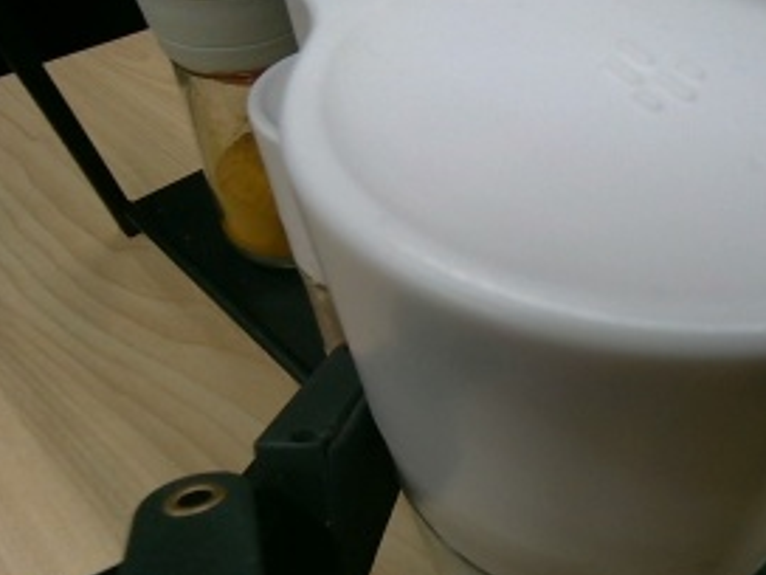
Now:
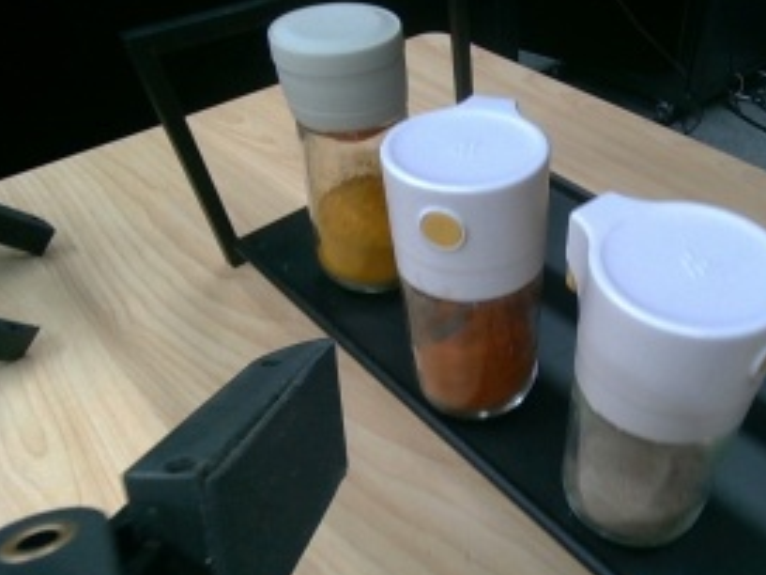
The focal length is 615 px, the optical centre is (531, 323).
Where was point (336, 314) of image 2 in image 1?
[245, 295]
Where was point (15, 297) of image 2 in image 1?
out of view
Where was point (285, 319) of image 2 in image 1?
[188, 301]
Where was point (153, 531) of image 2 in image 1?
on the gripper
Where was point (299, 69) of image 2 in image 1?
out of view
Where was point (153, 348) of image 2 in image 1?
[24, 338]
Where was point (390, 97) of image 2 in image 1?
[284, 27]
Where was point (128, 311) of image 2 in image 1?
out of view
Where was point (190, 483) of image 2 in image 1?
on the gripper
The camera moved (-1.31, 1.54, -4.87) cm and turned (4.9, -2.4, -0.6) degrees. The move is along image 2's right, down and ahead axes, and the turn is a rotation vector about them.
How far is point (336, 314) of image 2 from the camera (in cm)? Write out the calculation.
In image 1: (245, 295)
Lens distortion: small
With the camera's turn undone = (245, 295) rotated by (-4.9, 2.4, 0.6) degrees = (276, 345)
Disparity in x = 276 - 336 = -60 px
Pixels from centre = 276 - 531 = -255 px
Depth = (focal length × move right - pixels from centre × move ahead) / disparity = (615 × (-1.31) - (-255) × (-4.87)) / (-60) = (-805.65 - 1241.85) / (-60) = -2047.5 / (-60) = 34.1 cm
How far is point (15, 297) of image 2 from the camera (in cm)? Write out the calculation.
In image 1: out of view, so can't triangulate
Depth ≈ 36.1 cm
